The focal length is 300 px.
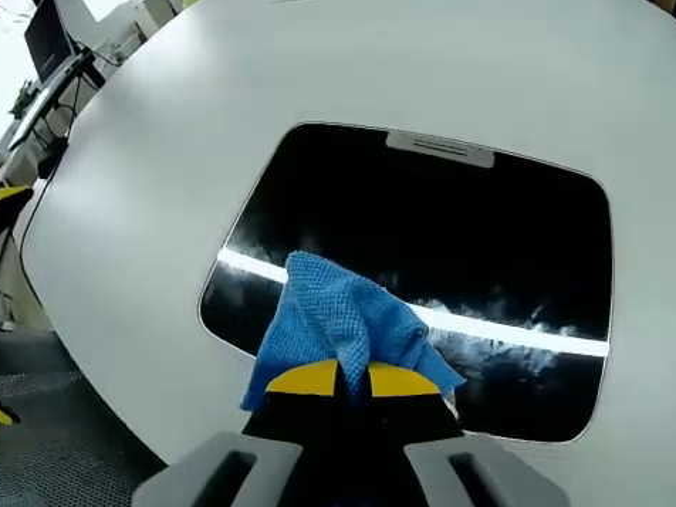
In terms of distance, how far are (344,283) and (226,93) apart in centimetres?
26.2

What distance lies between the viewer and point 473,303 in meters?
0.13

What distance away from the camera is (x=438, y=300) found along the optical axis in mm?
138

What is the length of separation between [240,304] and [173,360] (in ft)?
0.21

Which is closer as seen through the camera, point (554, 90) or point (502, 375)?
point (502, 375)

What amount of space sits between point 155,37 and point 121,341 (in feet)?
2.66

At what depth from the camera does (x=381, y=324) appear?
0.12 meters

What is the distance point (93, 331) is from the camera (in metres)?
0.19

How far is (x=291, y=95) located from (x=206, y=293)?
0.593ft

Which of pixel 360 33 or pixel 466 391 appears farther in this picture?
pixel 360 33

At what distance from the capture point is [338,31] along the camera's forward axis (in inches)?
10.79

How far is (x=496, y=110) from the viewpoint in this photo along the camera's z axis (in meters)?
0.18

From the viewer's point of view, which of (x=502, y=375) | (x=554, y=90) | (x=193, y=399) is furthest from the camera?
(x=554, y=90)

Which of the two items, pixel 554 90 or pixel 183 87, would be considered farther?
pixel 183 87

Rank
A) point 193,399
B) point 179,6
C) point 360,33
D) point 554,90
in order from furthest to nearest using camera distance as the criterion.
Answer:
1. point 179,6
2. point 360,33
3. point 554,90
4. point 193,399

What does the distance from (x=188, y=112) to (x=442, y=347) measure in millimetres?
323

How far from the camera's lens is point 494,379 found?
11.7 centimetres

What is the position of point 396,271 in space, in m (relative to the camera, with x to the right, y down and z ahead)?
(0.030, 0.010, 0.149)

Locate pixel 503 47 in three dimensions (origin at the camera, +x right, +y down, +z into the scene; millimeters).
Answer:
(167, -201, 211)

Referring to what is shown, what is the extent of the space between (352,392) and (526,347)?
8.6 cm

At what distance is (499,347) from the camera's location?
0.399ft

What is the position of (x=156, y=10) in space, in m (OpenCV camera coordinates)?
(-2.736, -3.551, 2.703)

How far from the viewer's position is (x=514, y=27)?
22.4 centimetres
